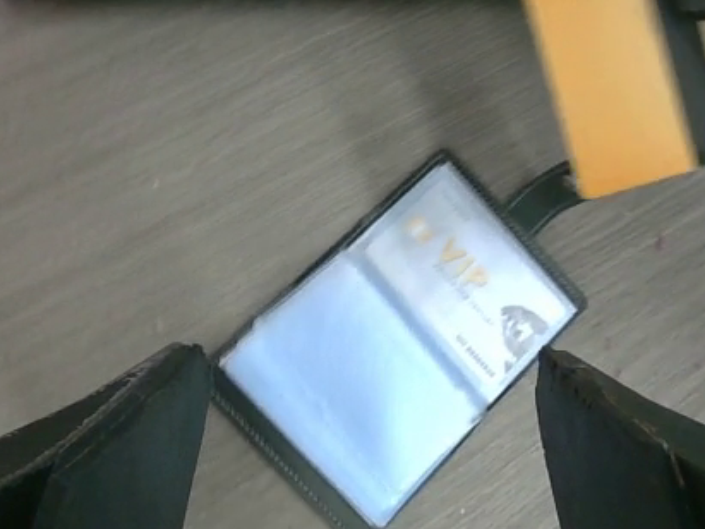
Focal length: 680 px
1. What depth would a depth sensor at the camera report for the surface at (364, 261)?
11.9 inches
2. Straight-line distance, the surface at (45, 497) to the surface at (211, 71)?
10.3 inches
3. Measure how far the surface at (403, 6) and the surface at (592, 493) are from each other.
11.1 inches
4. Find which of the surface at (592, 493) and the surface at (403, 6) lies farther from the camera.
the surface at (403, 6)
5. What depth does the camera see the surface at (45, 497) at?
3.1 inches
